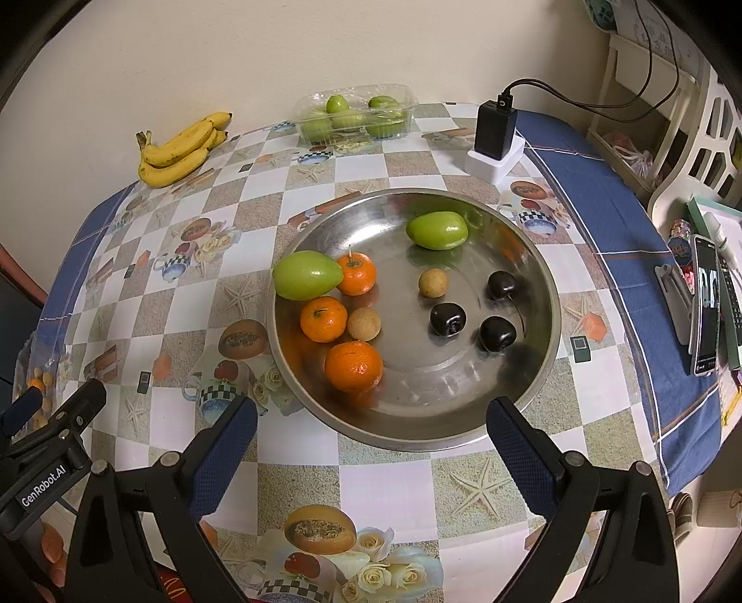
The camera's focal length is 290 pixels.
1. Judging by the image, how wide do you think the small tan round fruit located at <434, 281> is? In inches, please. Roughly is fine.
Around 1 in, I'd say.
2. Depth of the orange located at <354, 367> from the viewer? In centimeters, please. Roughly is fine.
The orange located at <354, 367> sits about 19 cm away.
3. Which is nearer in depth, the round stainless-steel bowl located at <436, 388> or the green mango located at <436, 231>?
The nearer one is the round stainless-steel bowl.
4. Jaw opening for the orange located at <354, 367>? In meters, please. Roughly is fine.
I'd estimate 0.04 m.
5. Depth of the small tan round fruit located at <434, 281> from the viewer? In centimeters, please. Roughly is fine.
Maybe 22 cm.
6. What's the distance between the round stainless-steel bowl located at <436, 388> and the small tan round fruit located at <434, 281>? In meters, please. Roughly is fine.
It's about 0.08 m.
